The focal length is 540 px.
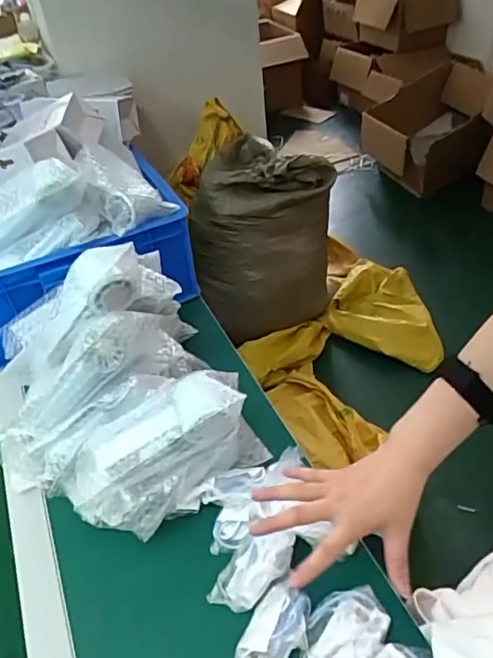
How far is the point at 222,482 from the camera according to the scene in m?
0.615

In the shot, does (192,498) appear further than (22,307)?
No

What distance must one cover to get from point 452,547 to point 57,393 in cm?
115.9

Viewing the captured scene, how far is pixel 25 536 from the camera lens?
2.032 ft

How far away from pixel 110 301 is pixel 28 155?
324 mm

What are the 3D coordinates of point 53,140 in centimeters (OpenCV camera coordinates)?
(-29.9, -29.3, 83.8)

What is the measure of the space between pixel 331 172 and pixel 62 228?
108.7cm

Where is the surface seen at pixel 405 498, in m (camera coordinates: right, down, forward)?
(0.137, 0.146, 0.467)

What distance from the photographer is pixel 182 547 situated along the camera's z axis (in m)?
0.593

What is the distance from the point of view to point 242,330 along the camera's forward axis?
1802 millimetres

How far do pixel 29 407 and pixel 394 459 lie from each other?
402mm

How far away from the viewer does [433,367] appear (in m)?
1.660

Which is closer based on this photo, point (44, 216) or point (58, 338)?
point (58, 338)

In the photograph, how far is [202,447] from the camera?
596 millimetres

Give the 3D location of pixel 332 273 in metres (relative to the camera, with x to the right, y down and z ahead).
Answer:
(0.334, -0.216, 2.071)

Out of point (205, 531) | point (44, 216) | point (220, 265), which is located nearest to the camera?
point (205, 531)

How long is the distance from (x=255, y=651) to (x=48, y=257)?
536 mm

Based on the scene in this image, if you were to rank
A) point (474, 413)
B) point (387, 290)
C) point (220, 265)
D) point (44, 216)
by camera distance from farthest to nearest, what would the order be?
point (387, 290), point (220, 265), point (44, 216), point (474, 413)

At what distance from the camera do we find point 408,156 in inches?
90.66

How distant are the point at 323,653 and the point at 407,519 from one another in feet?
0.491

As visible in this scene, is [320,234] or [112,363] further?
[320,234]

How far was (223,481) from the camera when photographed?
0.615 m

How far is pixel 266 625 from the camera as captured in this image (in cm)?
51.1
